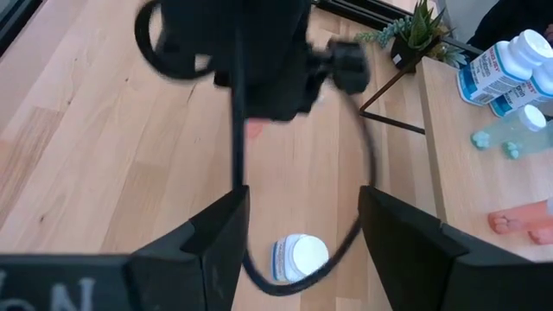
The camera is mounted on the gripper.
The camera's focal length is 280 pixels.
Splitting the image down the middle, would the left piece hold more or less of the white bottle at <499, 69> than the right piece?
less
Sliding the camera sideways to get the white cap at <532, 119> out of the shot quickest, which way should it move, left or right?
left
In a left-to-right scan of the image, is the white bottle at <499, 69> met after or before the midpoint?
after
